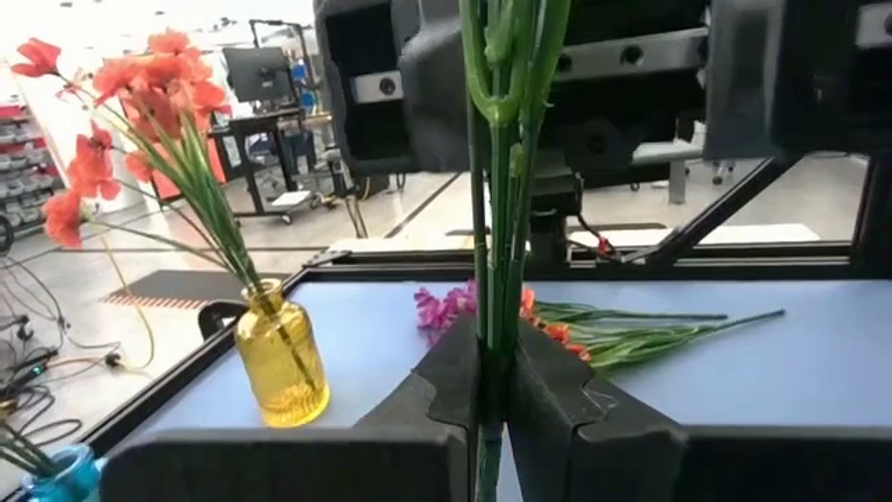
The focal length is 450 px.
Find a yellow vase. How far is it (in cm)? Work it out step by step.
Pixel: (273, 333)
Edges: (245, 366), (314, 341)
Apparent span = √((314 − 245)² + (366 − 341)²) = 73 px
Physical span ≈ 6.0 cm
Depth = focal length × physical span / apparent span = 450 × 6.0 / 73 = 37.0 cm
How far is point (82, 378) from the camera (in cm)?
215.2
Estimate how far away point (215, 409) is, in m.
0.439
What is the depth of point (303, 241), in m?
3.554
